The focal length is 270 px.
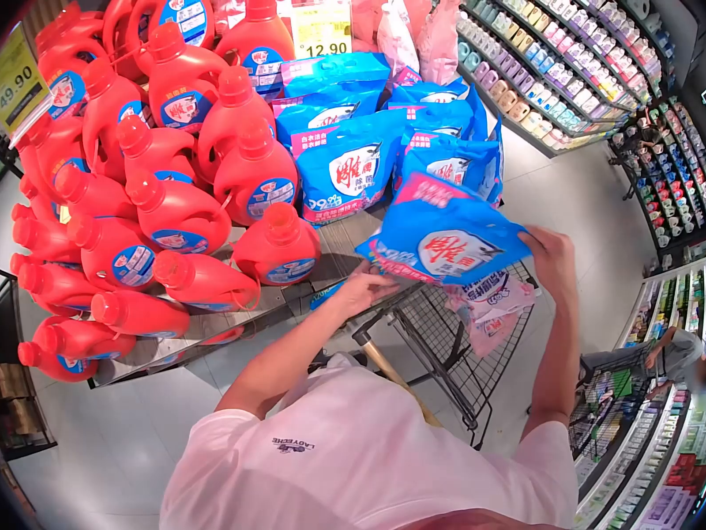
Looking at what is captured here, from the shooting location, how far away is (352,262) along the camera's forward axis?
2.436 ft

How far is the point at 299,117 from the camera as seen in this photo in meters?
0.529

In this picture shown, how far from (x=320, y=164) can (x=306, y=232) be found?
0.536ft

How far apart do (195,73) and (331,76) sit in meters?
0.303

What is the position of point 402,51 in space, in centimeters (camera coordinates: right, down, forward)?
(11.4, -51.9, 50.1)

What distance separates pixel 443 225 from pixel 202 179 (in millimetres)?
520

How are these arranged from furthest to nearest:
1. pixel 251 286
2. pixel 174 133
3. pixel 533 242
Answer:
1. pixel 251 286
2. pixel 174 133
3. pixel 533 242

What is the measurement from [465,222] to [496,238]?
6.6 cm

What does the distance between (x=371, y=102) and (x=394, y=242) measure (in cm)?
39.3

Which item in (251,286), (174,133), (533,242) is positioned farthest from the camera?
(251,286)

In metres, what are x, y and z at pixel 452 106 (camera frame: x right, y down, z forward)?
(0.272, -0.438, 0.622)

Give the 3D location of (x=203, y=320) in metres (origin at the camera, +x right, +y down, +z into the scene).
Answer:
(-0.386, 0.143, 0.615)

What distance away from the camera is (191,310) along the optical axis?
1.958ft

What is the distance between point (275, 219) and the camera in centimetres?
39.9

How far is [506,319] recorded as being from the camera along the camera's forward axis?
1.060 metres

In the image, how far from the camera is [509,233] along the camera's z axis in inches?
14.63

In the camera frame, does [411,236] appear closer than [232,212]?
Yes

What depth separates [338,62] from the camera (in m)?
0.496

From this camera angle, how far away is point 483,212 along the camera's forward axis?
35.8cm

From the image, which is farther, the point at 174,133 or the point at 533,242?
the point at 174,133

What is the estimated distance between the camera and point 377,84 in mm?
557

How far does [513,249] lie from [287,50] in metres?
0.588
